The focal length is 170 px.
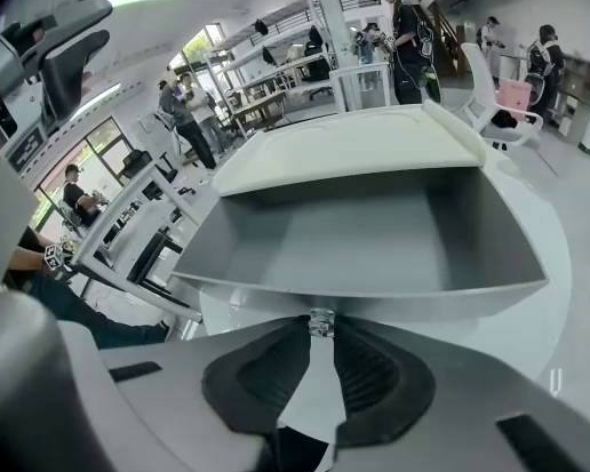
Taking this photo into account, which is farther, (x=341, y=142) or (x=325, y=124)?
(x=325, y=124)

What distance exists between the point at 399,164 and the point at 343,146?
0.197ft

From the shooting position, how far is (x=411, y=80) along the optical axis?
1.05m

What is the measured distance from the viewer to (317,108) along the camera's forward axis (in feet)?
8.96

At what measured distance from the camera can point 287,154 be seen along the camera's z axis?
177 millimetres

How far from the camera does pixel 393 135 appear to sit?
0.13m

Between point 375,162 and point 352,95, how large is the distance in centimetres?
318.1

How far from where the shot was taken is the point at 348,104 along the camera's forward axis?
7.864 ft

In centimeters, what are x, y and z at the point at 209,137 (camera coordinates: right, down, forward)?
(-177.0, -194.7, 309.5)

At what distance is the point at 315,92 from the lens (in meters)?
2.85

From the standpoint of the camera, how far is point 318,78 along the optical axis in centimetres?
245.9

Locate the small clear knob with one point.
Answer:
[318, 321]

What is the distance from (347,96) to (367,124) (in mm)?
3125

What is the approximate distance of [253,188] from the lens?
16.5 centimetres

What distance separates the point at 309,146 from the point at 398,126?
98mm

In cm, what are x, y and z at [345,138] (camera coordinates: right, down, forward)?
(5.0, -10.0, 15.6)
